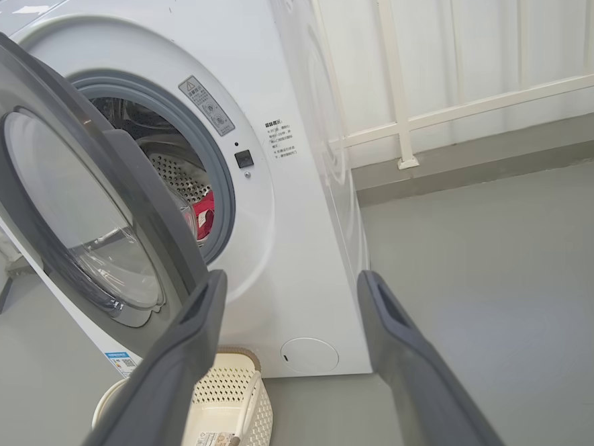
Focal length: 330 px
Prompt: Say whether the surface at (335, 35) sits closer to the lens than the steel drum @ (174, 172) does. Answer yes or no.
Response: no

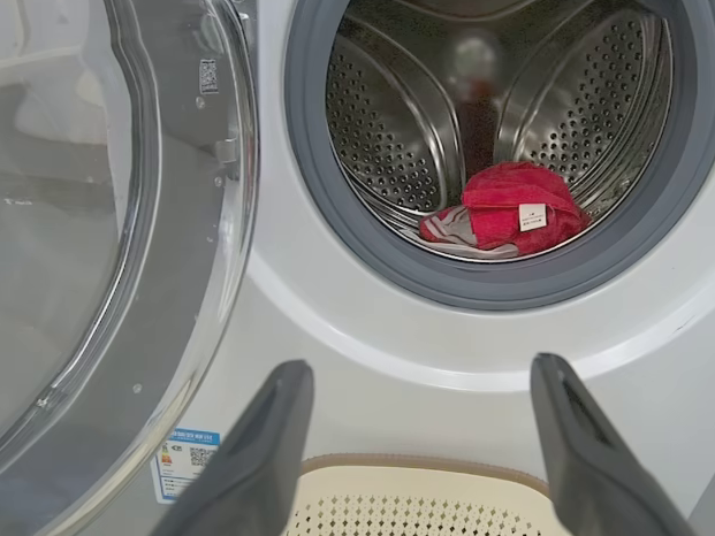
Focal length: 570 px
Prompt: Say whether the surface at (707, 497) sits closer to the lens than the surface at (503, 506) does. Answer yes or no.
Response: no

